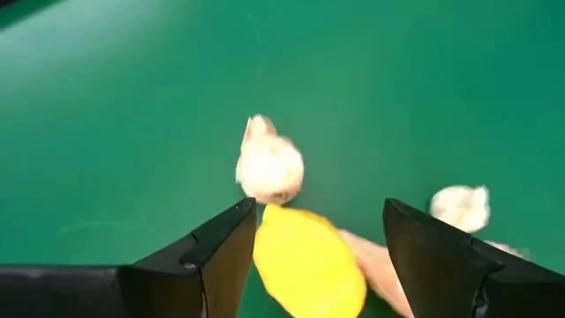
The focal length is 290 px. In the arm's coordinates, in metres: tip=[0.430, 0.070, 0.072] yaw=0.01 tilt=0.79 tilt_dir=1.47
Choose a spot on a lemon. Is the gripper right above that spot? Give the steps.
Lemon: pixel (305, 266)
Going straight down, the gripper lands at: (295, 232)
Error right in the picture ≈ 0.005 m
Error up in the picture ≈ -0.016 m
Picture right, in the arm's axes = (cos(yaw), sin(yaw)) = (cos(0.01), sin(0.01)) = (1.000, 0.010)
Picture up, in the arm's axes = (-sin(yaw), cos(yaw)) = (-0.010, 1.000)
Move = error right * picture right + error up * picture up = 0.005 * (1.000, 0.010) + (-0.016) * (-0.010, 1.000) = (0.005, -0.016) m
Target = tip + move = (0.430, 0.070) + (0.005, -0.016) = (0.435, 0.054) m
Length of the move = sqrt(0.005^2 + (-0.016)^2) = 0.017 m
Lined up (within 0.02 m)? 0.017 < 0.02, so yes
